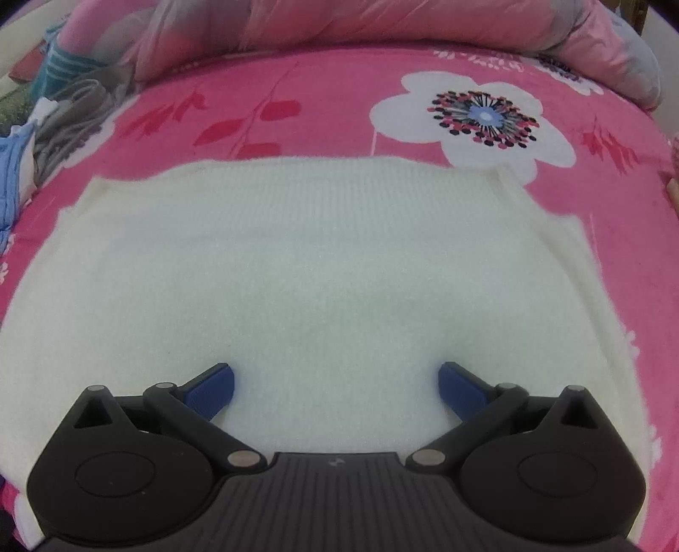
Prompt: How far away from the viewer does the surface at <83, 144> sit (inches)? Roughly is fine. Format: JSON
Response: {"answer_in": 13}

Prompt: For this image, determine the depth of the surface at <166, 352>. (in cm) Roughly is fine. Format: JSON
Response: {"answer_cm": 13}

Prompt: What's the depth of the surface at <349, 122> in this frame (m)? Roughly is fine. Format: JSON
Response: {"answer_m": 0.28}

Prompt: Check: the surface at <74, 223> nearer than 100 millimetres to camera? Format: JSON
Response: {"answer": false}

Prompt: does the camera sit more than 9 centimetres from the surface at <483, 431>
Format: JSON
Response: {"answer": false}

